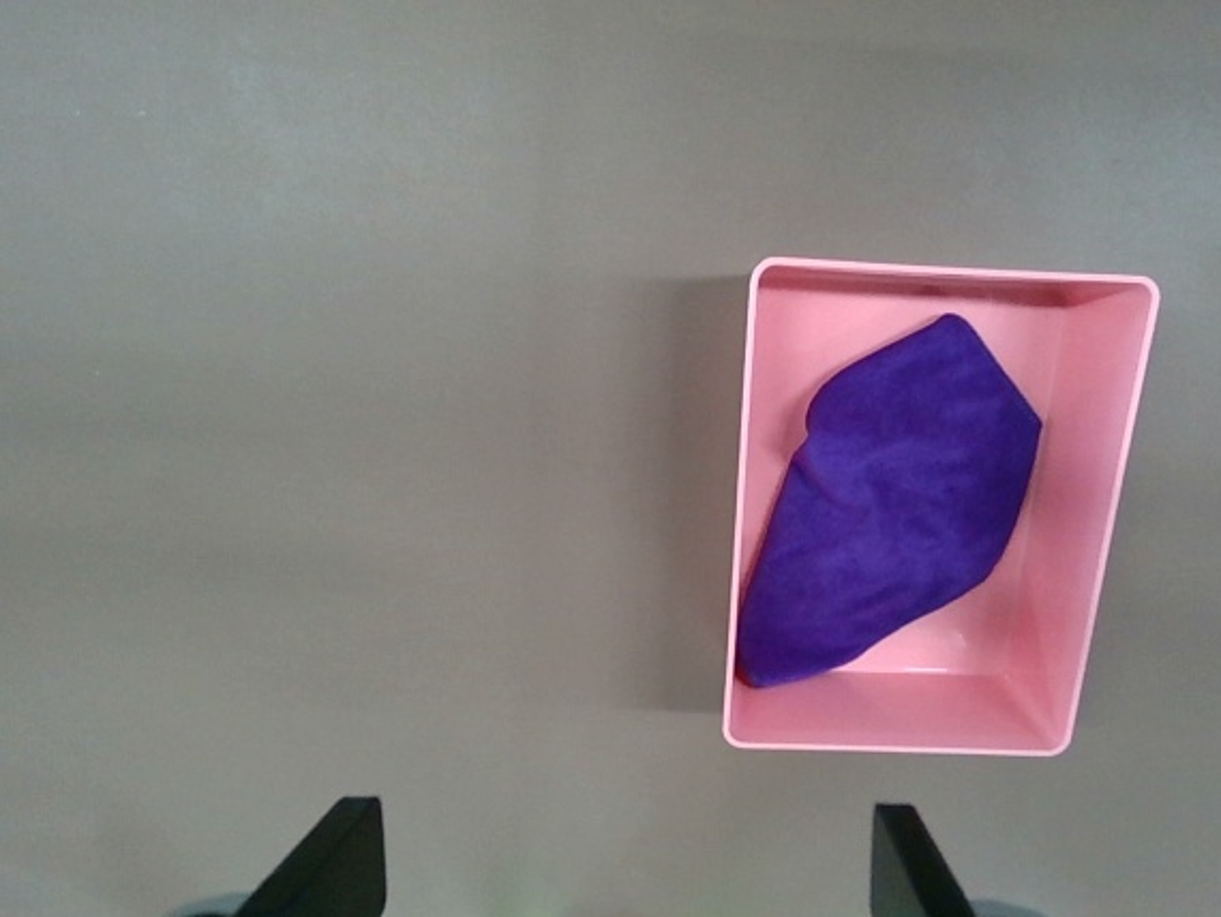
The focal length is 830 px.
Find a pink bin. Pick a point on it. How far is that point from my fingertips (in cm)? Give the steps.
Where the fingertips would meet: at (636, 819), depth ≈ 16.4 cm
Pink bin: at (982, 675), depth ≈ 66.2 cm
Forward = object depth - fingertip depth = 66.2 - 16.4 = 49.8 cm
Right of the fingertips ≈ 24.4 cm
Down from the fingertips ≈ 6.7 cm
Total distance = √(forward² + right² + down²) = √(49.8² + 24.4² + 6.7²) = 55.9 cm
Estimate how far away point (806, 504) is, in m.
0.604
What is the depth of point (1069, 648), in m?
0.566
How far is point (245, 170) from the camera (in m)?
0.548
